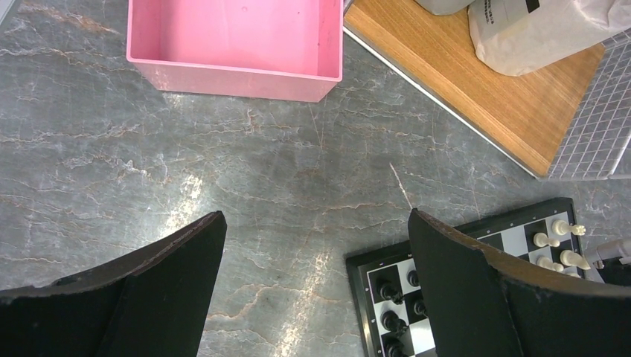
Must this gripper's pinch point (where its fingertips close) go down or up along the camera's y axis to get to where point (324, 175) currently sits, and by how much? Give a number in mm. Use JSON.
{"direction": "up", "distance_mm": 22}

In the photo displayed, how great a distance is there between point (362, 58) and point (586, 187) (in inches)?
13.04

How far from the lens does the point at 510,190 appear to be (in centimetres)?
37.3

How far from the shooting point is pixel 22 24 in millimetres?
259

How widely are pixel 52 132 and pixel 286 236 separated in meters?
0.216

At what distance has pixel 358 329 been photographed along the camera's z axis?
0.324 metres

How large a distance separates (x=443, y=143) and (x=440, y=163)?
22mm

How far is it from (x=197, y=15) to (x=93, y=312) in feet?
0.970

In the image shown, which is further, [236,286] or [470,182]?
[470,182]

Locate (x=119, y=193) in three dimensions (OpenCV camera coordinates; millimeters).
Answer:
(-172, 12, 273)

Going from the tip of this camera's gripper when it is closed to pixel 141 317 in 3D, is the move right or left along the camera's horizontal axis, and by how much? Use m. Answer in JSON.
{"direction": "left", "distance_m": 0.042}

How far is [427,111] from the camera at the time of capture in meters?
0.348

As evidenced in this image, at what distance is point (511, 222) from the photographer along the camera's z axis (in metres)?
0.353

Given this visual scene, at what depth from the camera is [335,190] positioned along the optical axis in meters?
0.321

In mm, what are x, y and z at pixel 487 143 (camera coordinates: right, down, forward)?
(190, -41, 366)

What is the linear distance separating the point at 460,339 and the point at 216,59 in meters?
0.289

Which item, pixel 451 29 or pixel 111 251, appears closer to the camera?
pixel 111 251

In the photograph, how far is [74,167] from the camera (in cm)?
26.5

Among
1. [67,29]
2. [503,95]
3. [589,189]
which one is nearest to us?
[67,29]

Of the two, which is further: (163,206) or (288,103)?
(288,103)

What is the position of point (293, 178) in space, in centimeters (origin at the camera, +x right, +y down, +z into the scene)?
(-2.6, 0.0, 31.1)

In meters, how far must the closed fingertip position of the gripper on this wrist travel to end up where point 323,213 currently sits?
0.169

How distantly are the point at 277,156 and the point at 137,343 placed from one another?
0.239 meters

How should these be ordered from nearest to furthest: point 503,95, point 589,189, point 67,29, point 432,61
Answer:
point 67,29 → point 432,61 → point 503,95 → point 589,189

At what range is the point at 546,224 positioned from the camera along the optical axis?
365 mm

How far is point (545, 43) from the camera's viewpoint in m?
0.284

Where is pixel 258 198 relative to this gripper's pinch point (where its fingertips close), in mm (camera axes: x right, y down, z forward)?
(-56, 0, 153)
